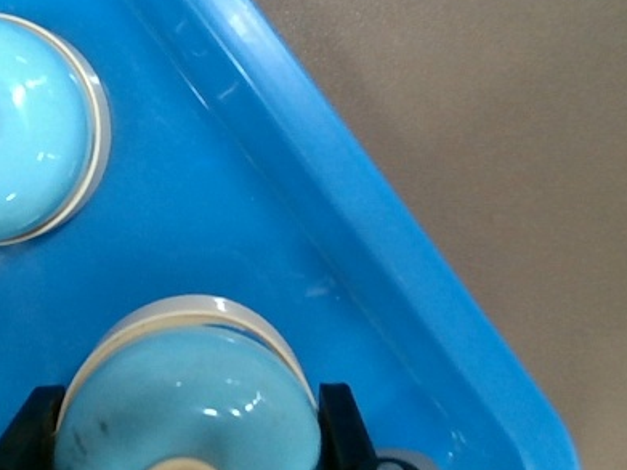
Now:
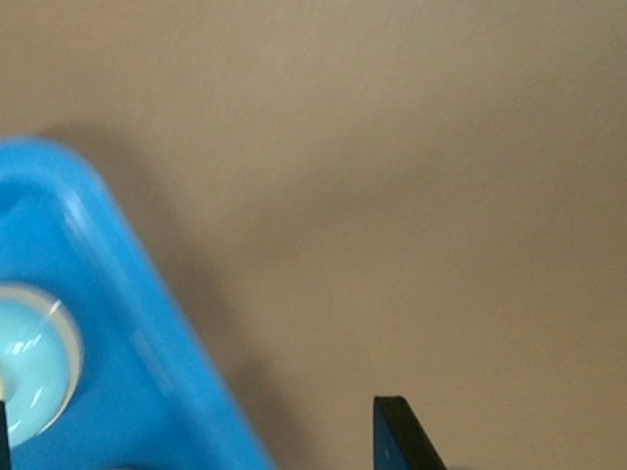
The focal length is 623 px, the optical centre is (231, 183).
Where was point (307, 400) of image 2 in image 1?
[453, 159]
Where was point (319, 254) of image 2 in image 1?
out of view
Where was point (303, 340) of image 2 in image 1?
[440, 69]
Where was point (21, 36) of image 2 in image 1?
out of view
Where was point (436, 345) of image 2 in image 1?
out of view
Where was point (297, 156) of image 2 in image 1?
out of view
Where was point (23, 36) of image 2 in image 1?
out of view
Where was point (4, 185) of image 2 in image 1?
out of view
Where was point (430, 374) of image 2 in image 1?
out of view
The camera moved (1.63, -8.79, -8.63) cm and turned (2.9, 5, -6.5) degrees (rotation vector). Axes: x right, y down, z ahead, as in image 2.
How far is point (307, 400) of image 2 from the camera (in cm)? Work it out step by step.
In image 1: (453, 159)
Lens distortion: small
Corrected for the turn = (453, 159) rotated by (-2.9, -5, 6.5) degrees = (393, 212)
Disparity in y = 212 - 400 = -188 px
Pixels from centre = 212 - 183 = 29 px
Depth = (focal length * move down - pixels from centre * move ahead) / disparity = (623 * (-8.79) - 29 * (-8.63)) / (-188) = (-5476.17 - (-250.27)) / (-188) = -5225.9 / (-188) = 27.8 cm
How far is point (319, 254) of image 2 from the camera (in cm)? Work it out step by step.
In image 1: out of view, so can't triangulate
Estimated depth ~ 27.4 cm
